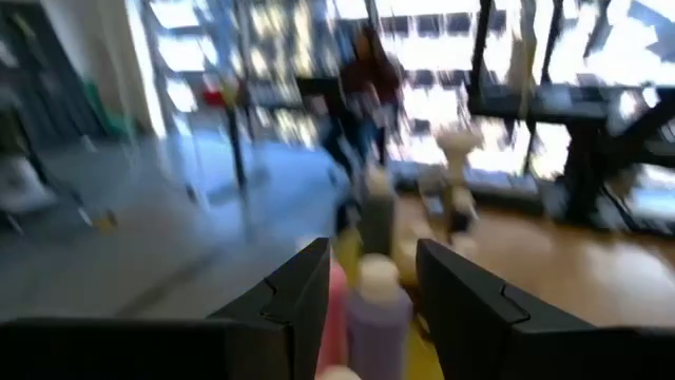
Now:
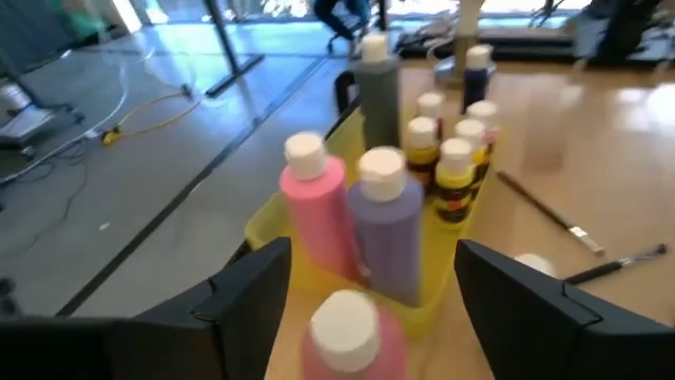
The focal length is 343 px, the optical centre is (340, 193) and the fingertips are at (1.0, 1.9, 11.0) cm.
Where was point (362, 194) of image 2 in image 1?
[359, 295]
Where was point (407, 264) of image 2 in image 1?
[391, 374]
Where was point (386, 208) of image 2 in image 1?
[378, 312]
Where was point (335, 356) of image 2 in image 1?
out of view
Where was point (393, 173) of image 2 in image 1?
[389, 278]
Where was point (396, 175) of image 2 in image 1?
[390, 280]
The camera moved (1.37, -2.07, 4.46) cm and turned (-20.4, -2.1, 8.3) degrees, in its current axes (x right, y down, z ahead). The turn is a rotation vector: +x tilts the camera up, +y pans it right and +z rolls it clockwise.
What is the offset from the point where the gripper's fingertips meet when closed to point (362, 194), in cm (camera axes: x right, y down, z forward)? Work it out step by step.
In image 1: (359, 295)
Lens distortion: small
Without the rotation = (359, 295) rotated by (20.4, 2.1, -8.3) degrees = (376, 166)
Parallax in y = 166 − 194 = -28 px
Pixels from centre = 166 − 193 = -27 px
Depth = (focal length × move down − pixels from centre × move ahead) / parallax = (343 × (-2.07) − (-27) × 4.46) / (-28) = (-710.01 − (-120.42)) / (-28) = -589.59 / (-28) = 21.1 cm
Right of the camera = (x − centre x) × depth / focal length = (362 − 340) × 21.1 / 343 = 1.4 cm
Down from the camera = (y − centre y) × depth / focal length = (194 − 193) × 21.1 / 343 = 0.1 cm
From the fingertips = (right, down, depth) − fingertips = (1.4, 0.1, 21.1) − (1.0, 1.9, 11.0) = (0.4, -1.8, 10.1) cm
Between the fingers? no
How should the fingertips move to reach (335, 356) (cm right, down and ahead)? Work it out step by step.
In image 1: out of view, so can't triangulate
Estimated depth ≈ 13.5 cm
Right of the camera = (x − centre x) × depth / focal length = (335 − 340) × 13.5 / 343 = -0.2 cm
Down from the camera = (y − centre y) × depth / focal length = (356 − 193) × 13.5 / 343 = 6.4 cm
From the fingertips = (right, down, depth) − fingertips = (-0.2, 6.4, 13.5) − (1.0, 1.9, 11.0) = (-1.2, 4.5, 2.5) cm
Between the fingers? no
